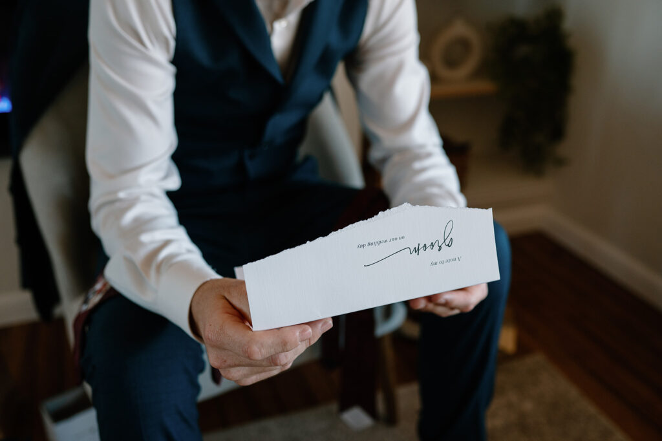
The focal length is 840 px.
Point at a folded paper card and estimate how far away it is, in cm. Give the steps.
Pixel: (373, 266)
Endpoints: (249, 297), (494, 236)
Apparent span = √((494 − 249)² + (297 − 236)²) = 252 px
Physical span ≈ 22.2 cm
Distance = focal length × physical span / apparent span = 840 × 22.2 / 252 = 74.0 cm
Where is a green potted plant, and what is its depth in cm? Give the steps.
Pixel: (532, 85)
Endpoints: (529, 19), (536, 172)
Apparent span = √((536 − 529)² + (172 − 19)²) = 153 px
Physical span ≈ 34.0 cm
Distance = focal length × physical span / apparent span = 840 × 34.0 / 153 = 186.7 cm
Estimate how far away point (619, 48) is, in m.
1.708
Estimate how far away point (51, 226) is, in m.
1.060
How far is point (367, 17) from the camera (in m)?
1.076
